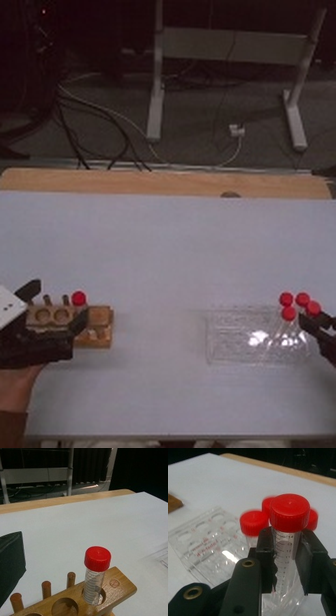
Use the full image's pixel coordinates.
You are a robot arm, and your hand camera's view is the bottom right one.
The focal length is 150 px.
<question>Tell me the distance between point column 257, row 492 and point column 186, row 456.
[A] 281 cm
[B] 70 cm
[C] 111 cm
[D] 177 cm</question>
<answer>[C]</answer>
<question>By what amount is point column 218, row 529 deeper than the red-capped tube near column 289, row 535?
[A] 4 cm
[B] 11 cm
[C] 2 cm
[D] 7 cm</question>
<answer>[B]</answer>
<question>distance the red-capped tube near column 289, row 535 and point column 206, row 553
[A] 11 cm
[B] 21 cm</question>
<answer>[A]</answer>
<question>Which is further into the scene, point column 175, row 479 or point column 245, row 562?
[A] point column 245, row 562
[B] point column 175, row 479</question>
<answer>[B]</answer>
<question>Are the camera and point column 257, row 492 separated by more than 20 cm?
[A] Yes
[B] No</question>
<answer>[A]</answer>
